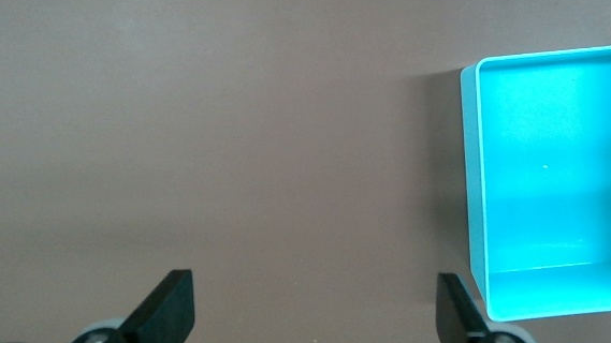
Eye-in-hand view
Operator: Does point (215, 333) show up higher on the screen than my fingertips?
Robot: No.
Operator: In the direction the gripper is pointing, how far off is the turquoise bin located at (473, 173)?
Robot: About 14.6in along the axis.
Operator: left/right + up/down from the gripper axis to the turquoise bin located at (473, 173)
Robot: The alignment correction needed for the turquoise bin located at (473, 173) in the tool frame is 7.0in right and 1.5in down.
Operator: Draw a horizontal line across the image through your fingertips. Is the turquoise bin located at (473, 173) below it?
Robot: No.
